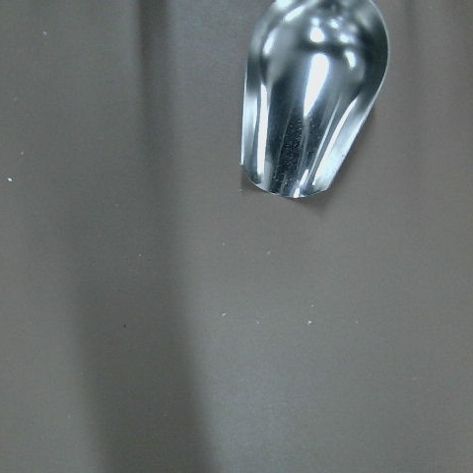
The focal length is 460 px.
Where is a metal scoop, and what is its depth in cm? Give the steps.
Pixel: (319, 51)
Opposite edges: (244, 93), (373, 101)
Span in pixels = √((373 - 244)² + (101 - 93)²) = 129 px
True span ≈ 9.2 cm
Depth = focal length × true span / span in pixels = 460 × 9.2 / 129 = 32.8 cm
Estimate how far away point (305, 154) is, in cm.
33.6
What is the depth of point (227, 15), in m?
0.352
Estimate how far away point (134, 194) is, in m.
0.358
